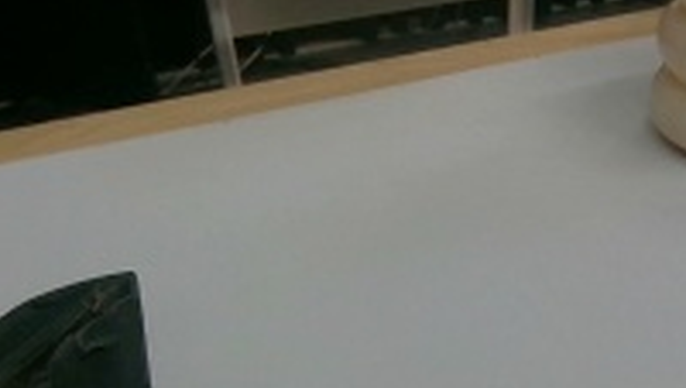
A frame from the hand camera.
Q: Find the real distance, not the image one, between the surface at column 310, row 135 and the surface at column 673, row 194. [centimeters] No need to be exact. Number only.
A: 19
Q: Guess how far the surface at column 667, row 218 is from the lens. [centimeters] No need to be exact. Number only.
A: 30
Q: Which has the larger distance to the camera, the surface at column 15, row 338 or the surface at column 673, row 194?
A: surface at column 673, row 194
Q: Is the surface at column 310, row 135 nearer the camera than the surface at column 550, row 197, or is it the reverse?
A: surface at column 550, row 197
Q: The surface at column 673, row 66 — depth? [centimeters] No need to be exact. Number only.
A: 34
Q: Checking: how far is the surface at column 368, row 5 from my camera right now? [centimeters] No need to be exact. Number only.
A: 186
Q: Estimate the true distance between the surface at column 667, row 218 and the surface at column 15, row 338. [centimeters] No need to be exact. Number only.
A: 29
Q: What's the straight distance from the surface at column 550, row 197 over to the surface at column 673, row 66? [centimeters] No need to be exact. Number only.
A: 9
